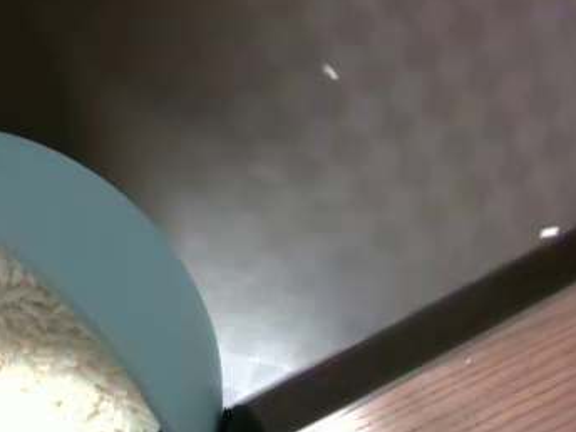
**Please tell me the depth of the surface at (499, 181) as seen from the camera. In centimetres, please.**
approximately 20.6 cm

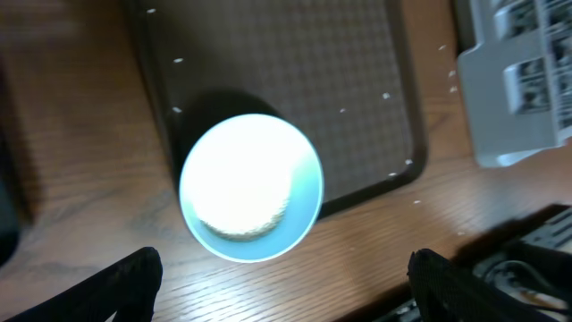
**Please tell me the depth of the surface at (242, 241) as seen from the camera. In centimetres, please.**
approximately 25.7 cm

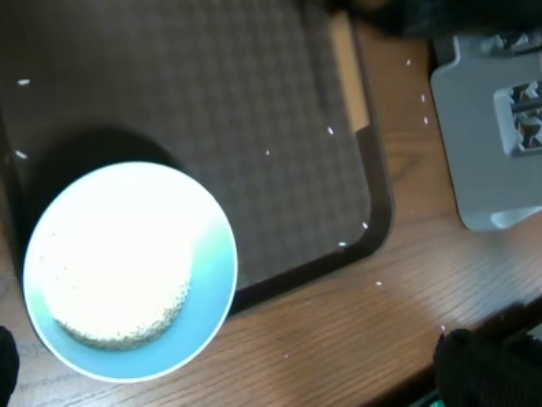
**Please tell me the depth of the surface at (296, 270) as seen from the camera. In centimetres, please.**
approximately 35.6 cm

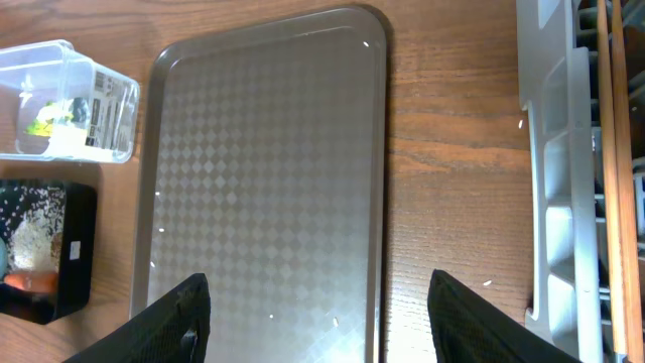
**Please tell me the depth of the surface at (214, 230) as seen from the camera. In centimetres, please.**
approximately 36.3 cm

